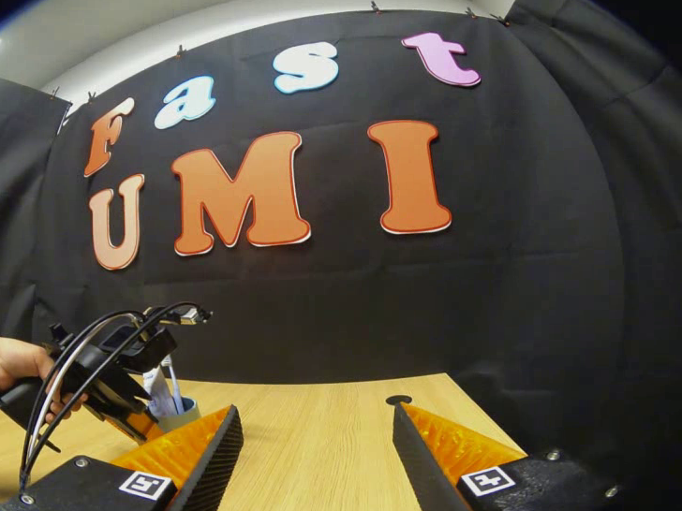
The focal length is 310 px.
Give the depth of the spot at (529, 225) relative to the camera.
56.3 centimetres
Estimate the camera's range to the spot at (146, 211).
70.4 centimetres
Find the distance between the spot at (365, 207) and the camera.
62.1 centimetres
